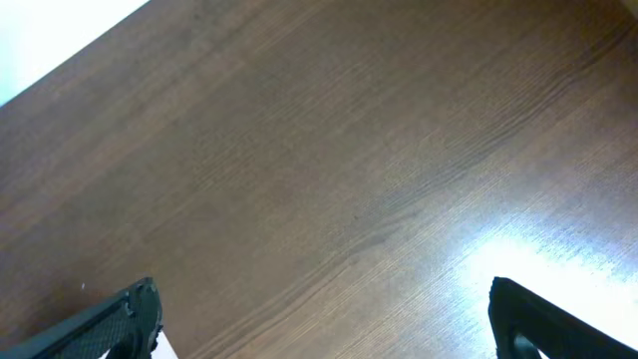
Q: I'm wondering how far the spot at pixel [104, 224] is from the spot at pixel [131, 108]. (Unit: cm)
A: I get 14.6 cm.
Q: I'm wondering how far the spot at pixel [431, 250] is from the spot at pixel [179, 73]. (Unit: cm)
A: I get 37.7 cm.
Q: I'm wondering how far the spot at pixel [609, 200] is from the spot at pixel [422, 171]. (Unit: cm)
A: I get 22.8 cm.
Q: Tell me the distance from the camera to the spot at pixel [609, 200]. (Unit: cm)
A: About 38.5 cm from the camera.
Q: Checking: how far is the spot at pixel [179, 73] from my camera right now (cm)?
A: About 40.6 cm.
Q: From this vantage point, how far off is the spot at pixel [131, 108] (cm)?
A: Estimated at 40.1 cm.
